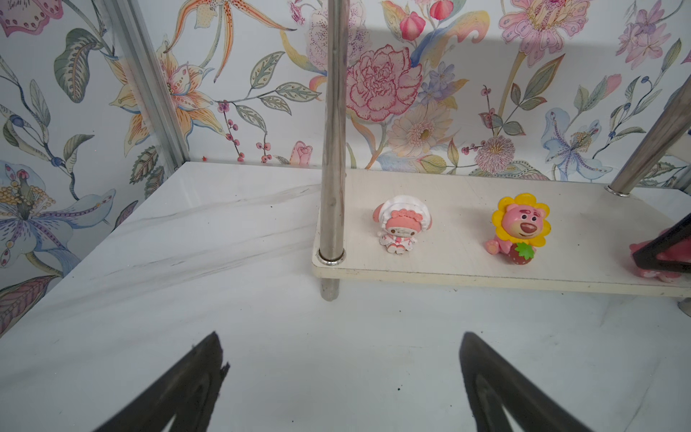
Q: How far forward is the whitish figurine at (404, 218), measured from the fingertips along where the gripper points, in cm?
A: 14.5 cm
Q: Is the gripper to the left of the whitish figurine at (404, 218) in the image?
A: yes
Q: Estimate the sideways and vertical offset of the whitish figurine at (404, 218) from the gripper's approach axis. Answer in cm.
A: right by 6.0 cm and down by 2.5 cm
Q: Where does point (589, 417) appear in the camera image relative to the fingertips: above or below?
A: below
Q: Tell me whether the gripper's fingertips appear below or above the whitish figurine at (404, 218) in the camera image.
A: below
